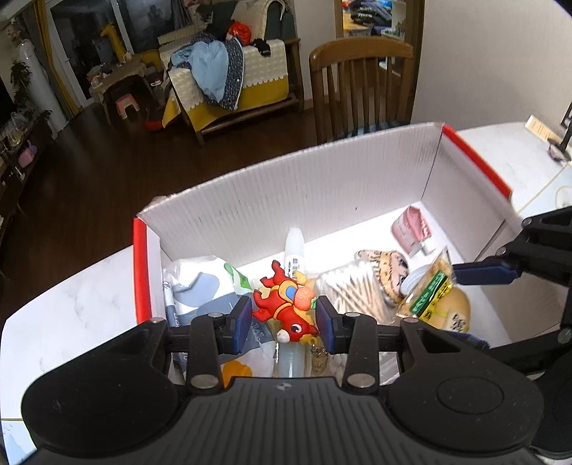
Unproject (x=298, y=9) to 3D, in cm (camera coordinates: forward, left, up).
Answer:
(120.8, -9.3, 142.8)

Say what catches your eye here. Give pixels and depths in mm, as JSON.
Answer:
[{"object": "little red toy animal", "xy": [282, 307], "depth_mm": 152}, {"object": "big white box", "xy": [286, 186], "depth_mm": 205}, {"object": "white tube", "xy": [294, 246], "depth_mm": 226}, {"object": "pale worktop", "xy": [72, 297], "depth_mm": 265}]

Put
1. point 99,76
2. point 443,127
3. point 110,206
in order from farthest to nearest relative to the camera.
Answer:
point 99,76 → point 110,206 → point 443,127

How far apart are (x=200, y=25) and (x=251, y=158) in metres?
2.09

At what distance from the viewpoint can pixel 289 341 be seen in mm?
148

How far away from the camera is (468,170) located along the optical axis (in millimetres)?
189

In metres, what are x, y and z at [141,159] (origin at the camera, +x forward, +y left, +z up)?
(1.717, 1.053, 0.582)

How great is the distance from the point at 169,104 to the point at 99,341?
1.60 m

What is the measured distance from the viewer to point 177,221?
0.19 m

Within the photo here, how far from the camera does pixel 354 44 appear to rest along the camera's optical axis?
2.172ft

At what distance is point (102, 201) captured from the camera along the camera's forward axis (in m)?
1.52

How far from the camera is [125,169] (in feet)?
5.55

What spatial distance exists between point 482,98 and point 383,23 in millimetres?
2540

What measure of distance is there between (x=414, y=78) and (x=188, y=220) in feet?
3.45

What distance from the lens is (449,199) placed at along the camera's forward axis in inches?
9.18

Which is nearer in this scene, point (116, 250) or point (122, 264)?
point (122, 264)

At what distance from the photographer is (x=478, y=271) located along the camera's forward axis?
136 mm

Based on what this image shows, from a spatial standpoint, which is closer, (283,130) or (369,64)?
(369,64)
